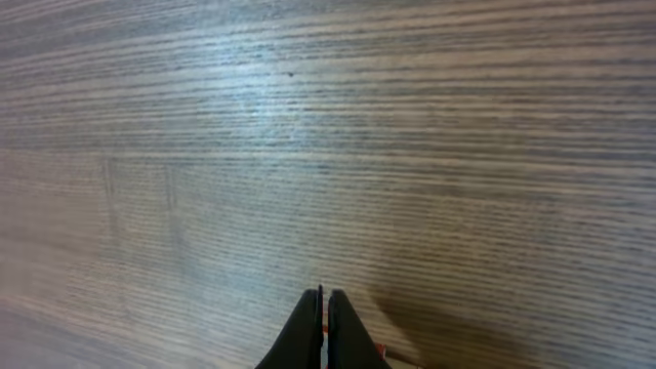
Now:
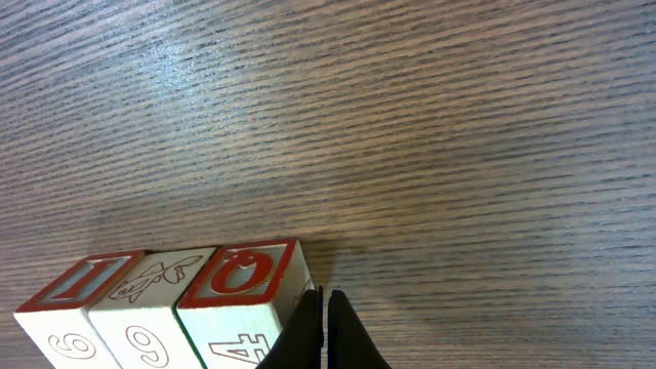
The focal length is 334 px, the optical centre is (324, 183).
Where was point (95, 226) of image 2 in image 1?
hidden
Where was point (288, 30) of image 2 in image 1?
out of view
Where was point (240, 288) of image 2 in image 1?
out of view
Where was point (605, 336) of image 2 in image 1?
out of view
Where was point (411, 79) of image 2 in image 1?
out of view
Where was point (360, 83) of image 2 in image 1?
out of view
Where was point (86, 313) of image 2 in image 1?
out of view
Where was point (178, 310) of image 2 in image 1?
out of view
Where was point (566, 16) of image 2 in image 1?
out of view
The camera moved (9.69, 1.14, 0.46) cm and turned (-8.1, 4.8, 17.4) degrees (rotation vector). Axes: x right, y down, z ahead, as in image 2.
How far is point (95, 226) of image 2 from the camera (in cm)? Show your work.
Match in image 1: hidden, so can't triangulate
Depth ≈ 12.3 cm
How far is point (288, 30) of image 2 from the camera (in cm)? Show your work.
Match in image 1: out of view, so can't triangulate
Depth ≈ 8.4 cm
